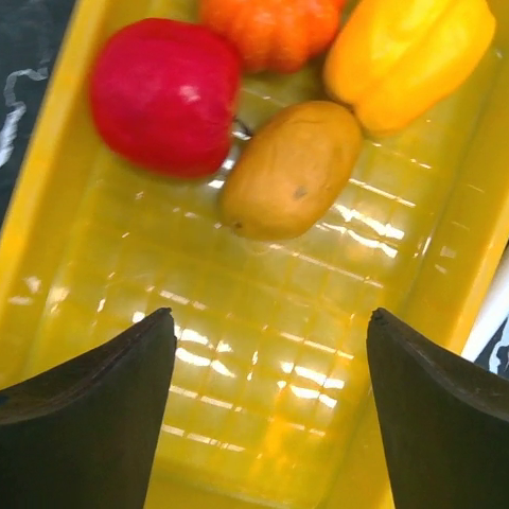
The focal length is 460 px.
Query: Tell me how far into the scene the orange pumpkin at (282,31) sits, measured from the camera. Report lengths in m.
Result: 0.233 m
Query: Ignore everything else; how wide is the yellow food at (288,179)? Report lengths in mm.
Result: 53 mm
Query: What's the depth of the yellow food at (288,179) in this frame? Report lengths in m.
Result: 0.231 m
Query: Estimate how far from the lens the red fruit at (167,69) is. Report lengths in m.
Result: 0.205 m
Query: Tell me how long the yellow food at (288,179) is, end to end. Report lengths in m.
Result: 0.085 m
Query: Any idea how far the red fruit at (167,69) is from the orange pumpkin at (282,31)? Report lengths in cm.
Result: 6.7 cm
